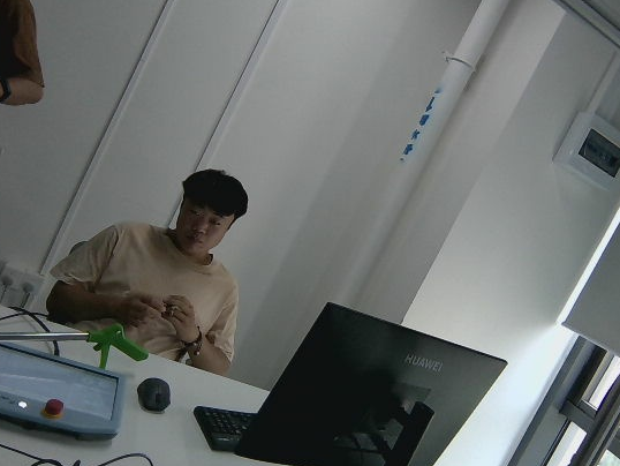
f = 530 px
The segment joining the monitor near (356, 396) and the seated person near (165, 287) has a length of 3 feet.
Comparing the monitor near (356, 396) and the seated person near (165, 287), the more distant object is the seated person.
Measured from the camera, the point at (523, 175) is 7 feet away.
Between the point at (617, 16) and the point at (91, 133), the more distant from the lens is the point at (91, 133).
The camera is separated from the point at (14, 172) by 8 feet.
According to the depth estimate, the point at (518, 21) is 8 feet from the camera.
